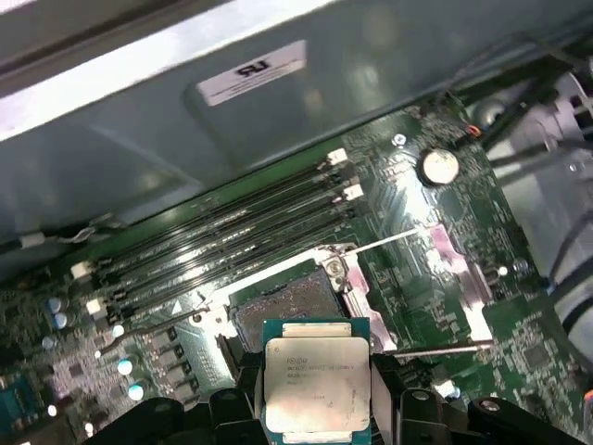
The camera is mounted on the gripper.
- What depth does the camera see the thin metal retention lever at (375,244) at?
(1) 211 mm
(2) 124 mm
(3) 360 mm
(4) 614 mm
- (1) 211 mm
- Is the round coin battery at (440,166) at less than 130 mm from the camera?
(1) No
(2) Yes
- (1) No
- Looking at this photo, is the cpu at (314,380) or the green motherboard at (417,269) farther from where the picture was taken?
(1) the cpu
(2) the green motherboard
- (2) the green motherboard
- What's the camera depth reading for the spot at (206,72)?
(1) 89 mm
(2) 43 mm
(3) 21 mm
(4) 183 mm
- (1) 89 mm
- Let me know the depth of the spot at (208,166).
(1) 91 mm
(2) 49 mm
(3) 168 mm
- (3) 168 mm
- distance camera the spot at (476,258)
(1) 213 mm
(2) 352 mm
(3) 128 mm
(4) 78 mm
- (1) 213 mm
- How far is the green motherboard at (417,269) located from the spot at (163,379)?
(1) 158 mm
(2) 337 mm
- (1) 158 mm
